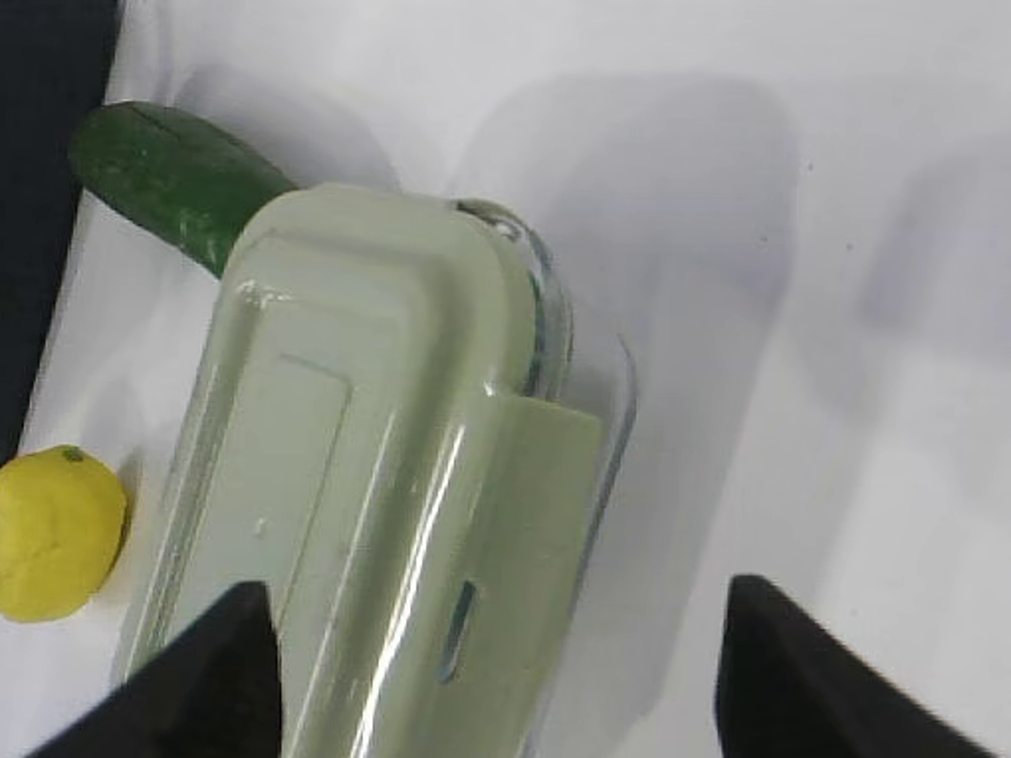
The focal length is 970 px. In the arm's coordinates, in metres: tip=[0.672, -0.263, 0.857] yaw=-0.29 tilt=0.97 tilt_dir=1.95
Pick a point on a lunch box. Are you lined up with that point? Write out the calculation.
Lunch box: pixel (389, 558)
Going straight down, the gripper lands at: (793, 665)
Offset right in the picture ≈ -0.045 m
Offset up in the picture ≈ 0.019 m
Picture right, in the arm's axes = (cos(yaw), sin(yaw)) = (cos(-0.29), sin(-0.29)) = (0.958, -0.286)
Picture up, in the arm's axes = (-sin(yaw), cos(yaw)) = (0.286, 0.958)
Move = offset right × picture right + offset up × picture up = -0.045 × (0.958, -0.286) + 0.019 × (0.286, 0.958) = (-0.038, 0.031) m
Goal = tip + move = (0.672, -0.263) + (-0.038, 0.031) = (0.634, -0.232) m
Distance to move = √((-0.038)² + 0.031²) = 0.049 m
Lined up (within 0.02 m)? 0.049 ≥ 0.02, so no
